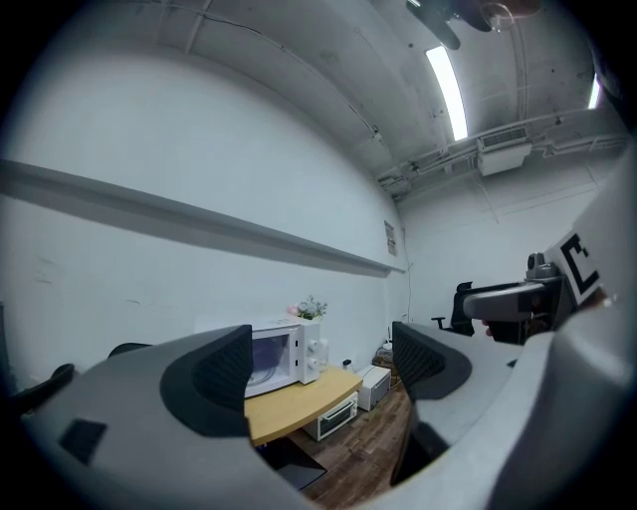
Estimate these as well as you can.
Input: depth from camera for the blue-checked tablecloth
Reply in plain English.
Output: I don't see the blue-checked tablecloth anywhere in the frame.
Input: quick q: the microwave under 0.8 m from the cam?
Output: yes
